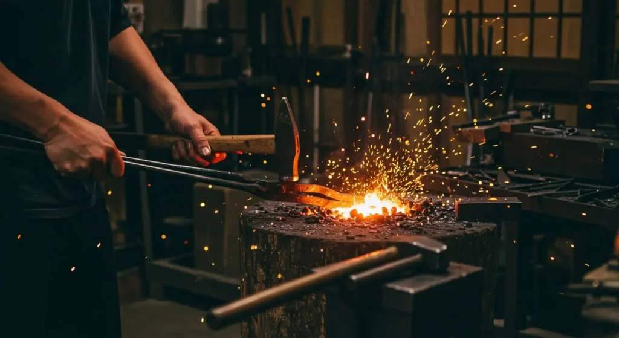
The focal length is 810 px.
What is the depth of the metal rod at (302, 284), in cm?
128.9
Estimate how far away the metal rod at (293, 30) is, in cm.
612.5
